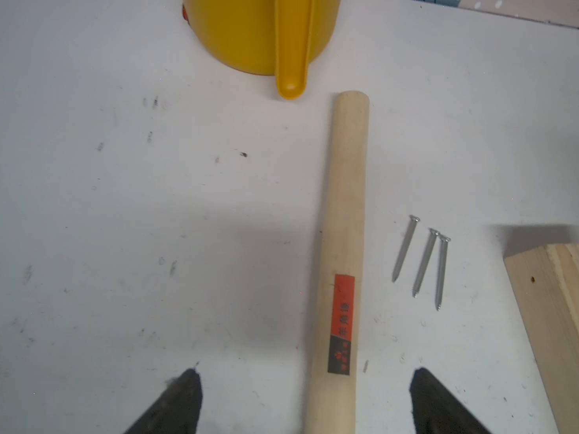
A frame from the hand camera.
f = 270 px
Input: what's the forward distance to the red-orange label at pixel (340, 340) from the fingertips along the approach axis
(Unit: centimetres)
Output: Around 6.5 cm forward.
Input: Would you need to slide right to line up with the nail at pixel (414, 218)?
Output: yes
Input: To reach the handle at pixel (330, 417), how far do I go left or right, up or down, forward or back? (Unit: centimetres)
Output: Move the gripper 1.6 cm to the right, 8.1 cm down and 3.4 cm forward.
Input: Does aligning the hand with the red-orange label at pixel (340, 340) involve moving right?
Output: yes
Input: Along the approach axis only, how far from the fingertips to the nail at pixel (414, 218)? (Unit: centimetres)
Output: I'd say 15.5 cm.
